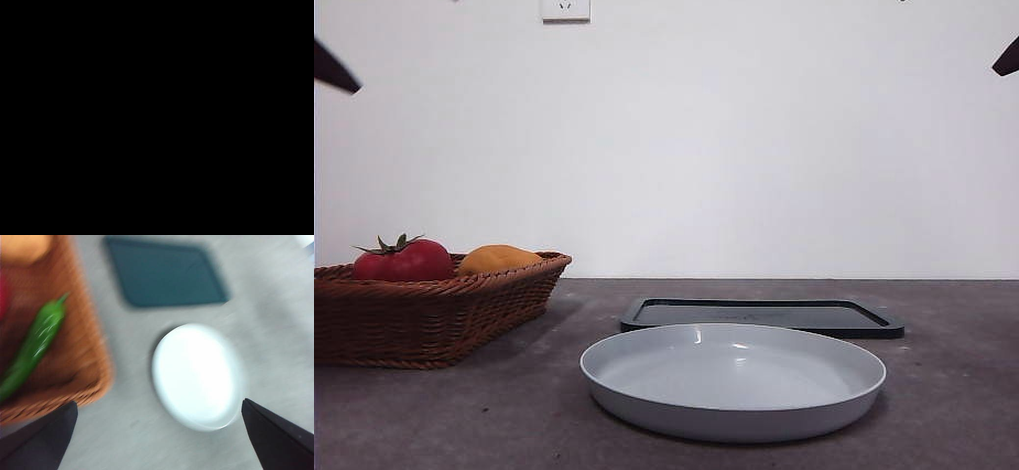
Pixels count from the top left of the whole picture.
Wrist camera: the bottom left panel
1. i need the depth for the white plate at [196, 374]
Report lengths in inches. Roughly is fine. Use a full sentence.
The z-distance from the camera to the white plate at [196, 374] is 16 inches.
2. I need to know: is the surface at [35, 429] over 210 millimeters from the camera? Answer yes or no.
No
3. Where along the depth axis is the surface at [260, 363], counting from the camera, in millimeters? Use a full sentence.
In this image, the depth of the surface at [260, 363] is roughly 501 millimeters.
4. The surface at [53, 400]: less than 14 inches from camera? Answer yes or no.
Yes
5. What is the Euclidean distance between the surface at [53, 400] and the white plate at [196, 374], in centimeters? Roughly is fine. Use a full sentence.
The 3D distance between the surface at [53, 400] and the white plate at [196, 374] comes to 25 centimeters.
